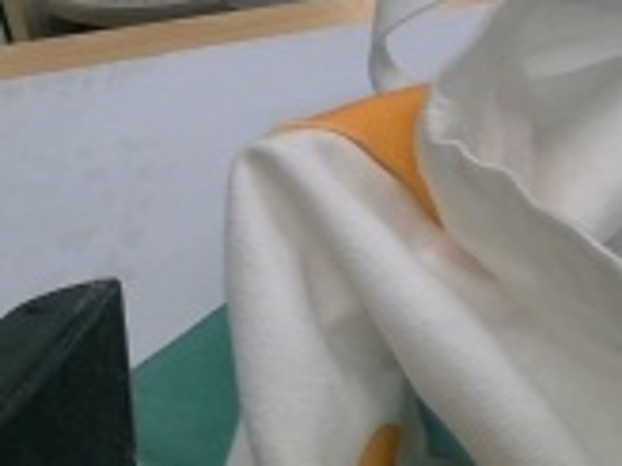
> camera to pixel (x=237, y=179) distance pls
7.5 in
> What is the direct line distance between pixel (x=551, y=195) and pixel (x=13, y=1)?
50.9 in
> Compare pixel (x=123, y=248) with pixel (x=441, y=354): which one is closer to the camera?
pixel (x=441, y=354)
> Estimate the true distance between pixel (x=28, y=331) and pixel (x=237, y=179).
4.2 in
